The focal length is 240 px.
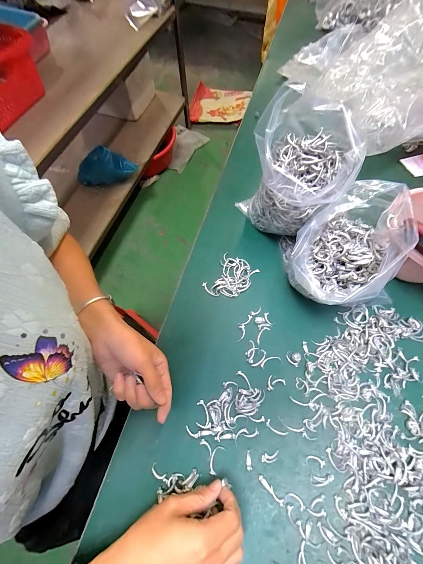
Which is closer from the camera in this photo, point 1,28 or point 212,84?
point 1,28

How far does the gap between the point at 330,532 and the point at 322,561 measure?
2.7 cm

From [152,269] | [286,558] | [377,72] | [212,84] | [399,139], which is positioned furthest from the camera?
[212,84]

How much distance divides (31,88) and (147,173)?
2.155ft

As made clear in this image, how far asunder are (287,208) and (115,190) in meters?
1.05

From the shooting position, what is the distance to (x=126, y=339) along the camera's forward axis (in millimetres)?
284

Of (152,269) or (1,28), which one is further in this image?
(152,269)

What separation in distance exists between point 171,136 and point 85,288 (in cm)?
143.6

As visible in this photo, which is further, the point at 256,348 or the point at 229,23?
the point at 229,23

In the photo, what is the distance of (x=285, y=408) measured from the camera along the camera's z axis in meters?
0.32

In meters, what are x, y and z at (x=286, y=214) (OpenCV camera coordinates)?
(0.104, -0.094, 0.330)

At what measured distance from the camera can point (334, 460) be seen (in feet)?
0.96

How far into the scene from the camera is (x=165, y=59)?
5.647 feet

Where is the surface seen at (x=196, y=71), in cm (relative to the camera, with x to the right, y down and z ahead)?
(-11.4, -158.6, 178.7)

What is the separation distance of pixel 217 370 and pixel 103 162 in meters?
1.08

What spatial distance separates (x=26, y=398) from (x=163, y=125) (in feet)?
5.05

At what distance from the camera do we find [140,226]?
1316mm

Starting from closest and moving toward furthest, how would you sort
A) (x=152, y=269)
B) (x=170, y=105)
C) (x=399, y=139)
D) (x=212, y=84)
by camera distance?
(x=399, y=139) → (x=152, y=269) → (x=170, y=105) → (x=212, y=84)

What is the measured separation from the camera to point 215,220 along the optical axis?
0.45 metres

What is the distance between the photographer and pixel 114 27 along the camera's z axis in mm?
1036

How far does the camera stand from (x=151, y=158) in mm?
1341

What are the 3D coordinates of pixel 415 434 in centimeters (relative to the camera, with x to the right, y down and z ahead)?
(26.2, 19.6, 30.4)

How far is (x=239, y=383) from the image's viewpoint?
32.7cm
